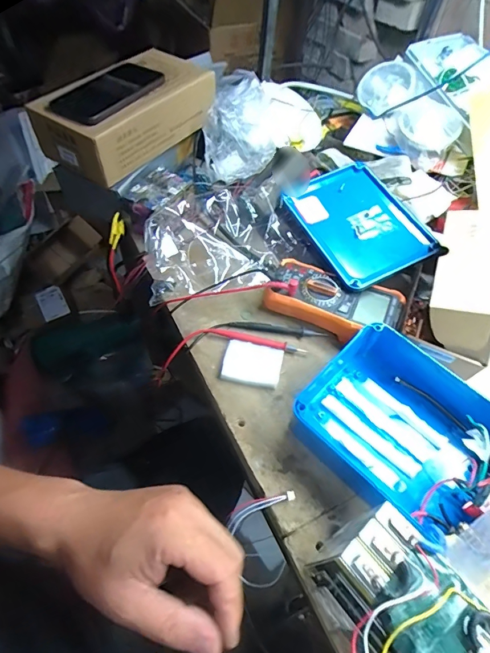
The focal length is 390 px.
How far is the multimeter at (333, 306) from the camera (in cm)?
52.7
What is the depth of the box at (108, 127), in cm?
61.7
